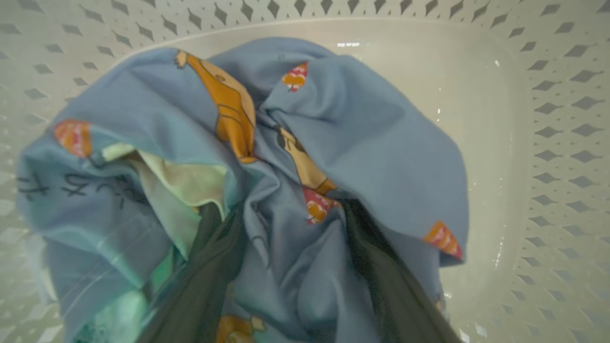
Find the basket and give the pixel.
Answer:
(548, 119)

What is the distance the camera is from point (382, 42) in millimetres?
111

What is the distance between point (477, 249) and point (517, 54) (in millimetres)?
103

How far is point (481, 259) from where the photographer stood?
129 mm

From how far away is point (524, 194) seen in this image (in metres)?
0.11

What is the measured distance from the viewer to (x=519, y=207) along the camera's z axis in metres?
0.12

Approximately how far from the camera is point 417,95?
0.413 feet

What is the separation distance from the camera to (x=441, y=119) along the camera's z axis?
5.05 inches

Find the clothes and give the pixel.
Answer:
[372, 134]

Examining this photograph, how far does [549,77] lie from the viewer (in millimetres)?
89

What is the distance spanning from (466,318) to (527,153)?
0.10 metres

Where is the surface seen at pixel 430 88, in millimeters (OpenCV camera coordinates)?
(68, -41, 124)

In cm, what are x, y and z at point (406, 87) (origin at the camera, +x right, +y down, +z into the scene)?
(5.5, -4.2, 12.5)

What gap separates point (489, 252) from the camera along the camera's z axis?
0.418ft

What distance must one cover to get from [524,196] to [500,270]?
0.04 metres
